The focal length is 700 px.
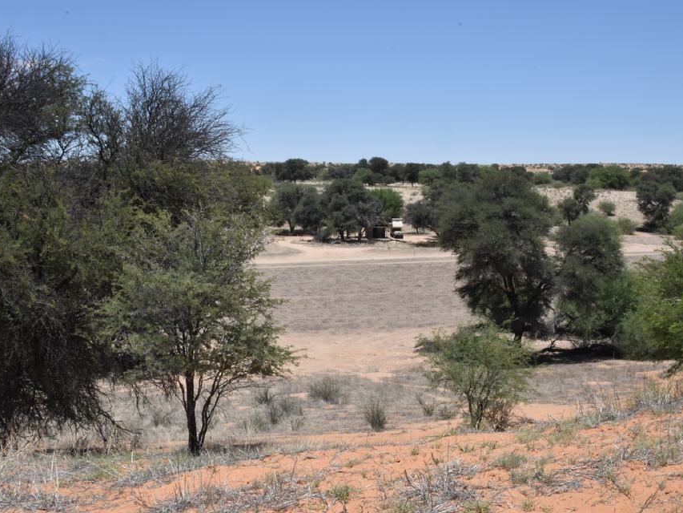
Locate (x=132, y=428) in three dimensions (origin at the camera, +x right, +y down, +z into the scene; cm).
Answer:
(-500, 411, 1663)

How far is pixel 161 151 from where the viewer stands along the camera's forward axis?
70.3 ft

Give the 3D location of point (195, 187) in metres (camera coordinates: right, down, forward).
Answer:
(-4.12, -1.96, 19.67)

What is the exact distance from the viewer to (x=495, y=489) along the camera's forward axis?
271 inches

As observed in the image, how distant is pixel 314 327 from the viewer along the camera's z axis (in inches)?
1530

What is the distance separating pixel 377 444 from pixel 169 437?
24.6 feet

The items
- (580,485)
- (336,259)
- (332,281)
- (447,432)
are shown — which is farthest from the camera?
(336,259)

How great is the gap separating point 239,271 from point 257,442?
3.50 m

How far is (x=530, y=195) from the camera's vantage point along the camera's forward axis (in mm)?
32703

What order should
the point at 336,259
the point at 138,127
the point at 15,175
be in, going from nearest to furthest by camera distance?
the point at 15,175 < the point at 138,127 < the point at 336,259

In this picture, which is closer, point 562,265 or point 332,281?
point 562,265

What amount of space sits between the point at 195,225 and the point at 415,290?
128ft

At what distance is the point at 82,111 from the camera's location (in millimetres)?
19500

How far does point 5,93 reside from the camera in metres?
17.0

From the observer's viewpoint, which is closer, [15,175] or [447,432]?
[447,432]

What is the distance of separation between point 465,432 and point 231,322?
4.81 metres

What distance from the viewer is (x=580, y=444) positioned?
8.02 metres

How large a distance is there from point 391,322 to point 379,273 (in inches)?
759

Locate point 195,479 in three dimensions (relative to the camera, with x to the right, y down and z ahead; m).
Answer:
(-1.64, 2.51, 7.85)

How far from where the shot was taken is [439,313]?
4330 centimetres

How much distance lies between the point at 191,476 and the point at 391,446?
291 cm

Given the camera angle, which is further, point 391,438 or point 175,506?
point 391,438

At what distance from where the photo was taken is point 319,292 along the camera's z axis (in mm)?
50582
